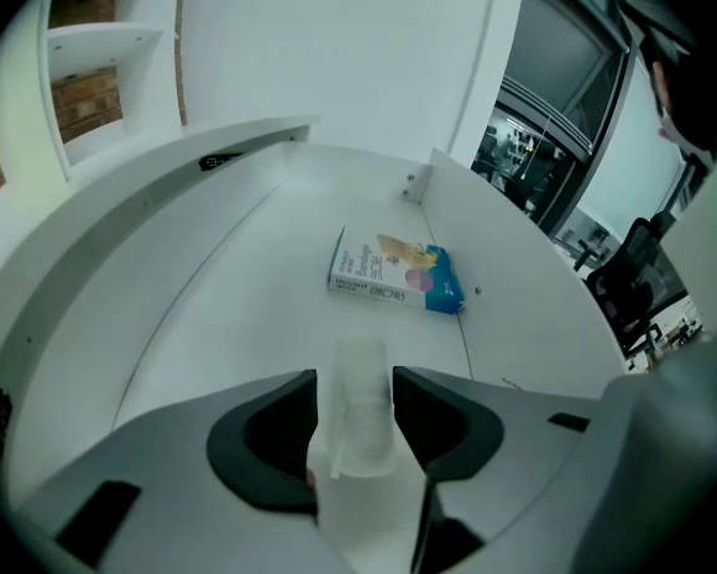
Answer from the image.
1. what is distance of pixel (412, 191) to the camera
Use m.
~0.354m
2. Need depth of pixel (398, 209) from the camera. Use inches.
~13.3in
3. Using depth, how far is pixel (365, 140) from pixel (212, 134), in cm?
~58.8cm
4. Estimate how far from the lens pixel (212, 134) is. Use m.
~0.094m
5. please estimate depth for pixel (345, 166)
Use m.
~0.322m
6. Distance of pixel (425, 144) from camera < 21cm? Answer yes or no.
no
